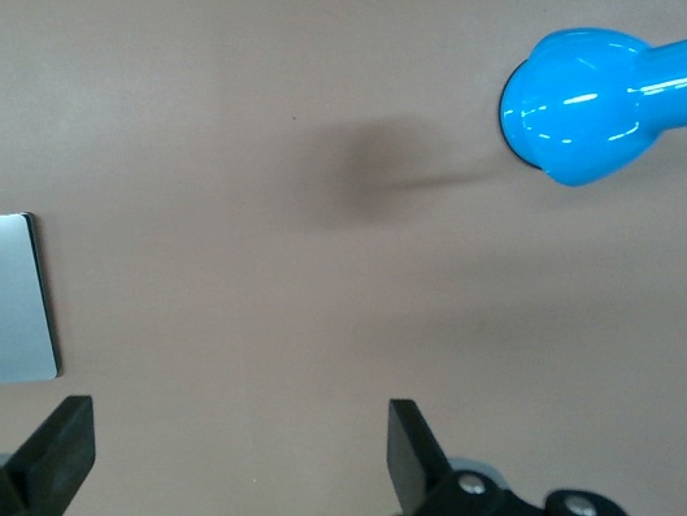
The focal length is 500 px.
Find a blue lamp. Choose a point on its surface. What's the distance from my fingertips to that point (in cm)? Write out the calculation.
Where the fingertips would meet: pixel (245, 410), depth ≈ 16.4 cm
Blue lamp: pixel (594, 94), depth ≈ 34.8 cm
Forward = object depth - fingertip depth = 34.8 - 16.4 = 18.4 cm
Right of the fingertips ≈ 23.1 cm
Down from the fingertips ≈ -15.2 cm
Distance = √(forward² + right² + down²) = √(18.4² + 23.1² + (-15.2)²) = 33.2 cm
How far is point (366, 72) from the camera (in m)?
0.583
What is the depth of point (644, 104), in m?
0.333
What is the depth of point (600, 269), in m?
0.612
